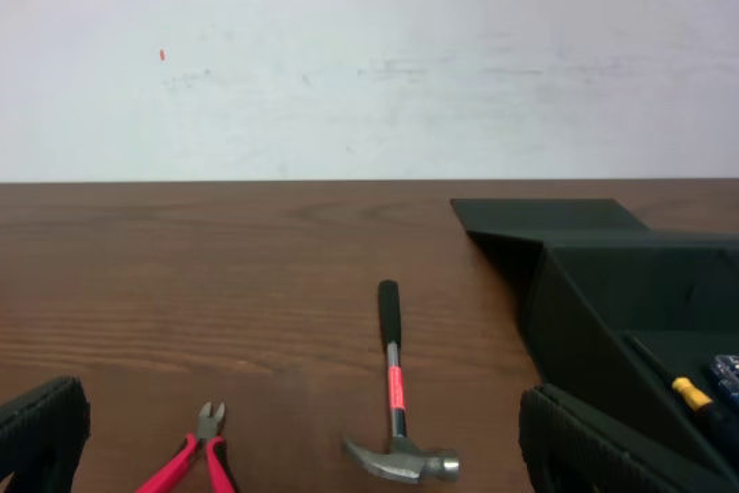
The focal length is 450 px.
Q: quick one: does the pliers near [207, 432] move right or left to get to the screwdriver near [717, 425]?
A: Right
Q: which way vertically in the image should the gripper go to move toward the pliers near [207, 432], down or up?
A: Down
